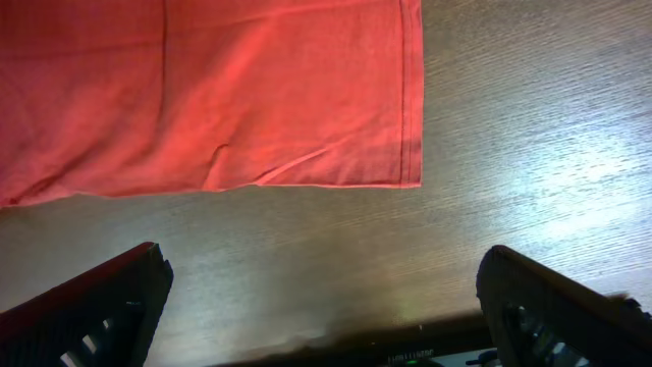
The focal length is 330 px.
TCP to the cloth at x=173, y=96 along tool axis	20 cm.
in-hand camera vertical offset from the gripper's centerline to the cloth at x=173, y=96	2 cm up.
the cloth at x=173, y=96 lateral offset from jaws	12 cm to the left.
